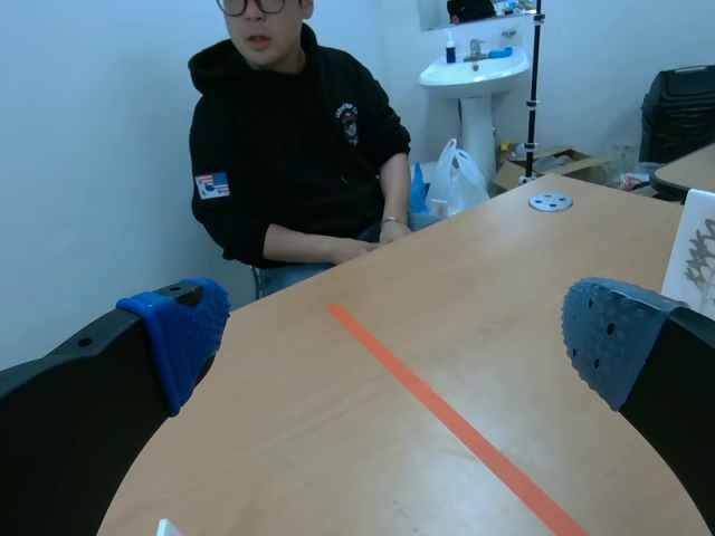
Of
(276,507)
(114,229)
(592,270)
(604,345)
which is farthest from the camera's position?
(114,229)

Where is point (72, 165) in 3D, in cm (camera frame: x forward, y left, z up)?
(81.4, 54.1, 20.8)

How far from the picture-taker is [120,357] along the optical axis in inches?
3.15

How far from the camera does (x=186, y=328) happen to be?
0.099m

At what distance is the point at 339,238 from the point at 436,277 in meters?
0.431

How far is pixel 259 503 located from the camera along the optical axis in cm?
39.5

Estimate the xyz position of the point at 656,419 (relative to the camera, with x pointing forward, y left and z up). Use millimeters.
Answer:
(86, -58, -28)

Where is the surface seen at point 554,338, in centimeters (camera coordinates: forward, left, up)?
(51.2, -22.7, -7.3)

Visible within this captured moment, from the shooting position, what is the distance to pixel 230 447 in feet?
1.482

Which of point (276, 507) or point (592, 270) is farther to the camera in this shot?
point (592, 270)

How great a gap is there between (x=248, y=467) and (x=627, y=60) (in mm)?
2629

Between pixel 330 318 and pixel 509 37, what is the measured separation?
231.0 centimetres

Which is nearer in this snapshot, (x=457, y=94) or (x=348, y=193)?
(x=348, y=193)

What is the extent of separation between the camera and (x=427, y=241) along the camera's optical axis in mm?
754

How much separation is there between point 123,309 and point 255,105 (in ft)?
2.984

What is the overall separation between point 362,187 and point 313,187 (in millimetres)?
135

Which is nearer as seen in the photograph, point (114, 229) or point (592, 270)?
point (592, 270)

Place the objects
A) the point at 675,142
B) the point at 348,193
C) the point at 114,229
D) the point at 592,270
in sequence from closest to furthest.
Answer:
the point at 592,270
the point at 114,229
the point at 348,193
the point at 675,142

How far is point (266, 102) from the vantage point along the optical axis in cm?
91.2

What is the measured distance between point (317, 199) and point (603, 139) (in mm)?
2104

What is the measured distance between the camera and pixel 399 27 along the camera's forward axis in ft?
7.729

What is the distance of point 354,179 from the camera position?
105.9 cm

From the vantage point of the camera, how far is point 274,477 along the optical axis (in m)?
0.415
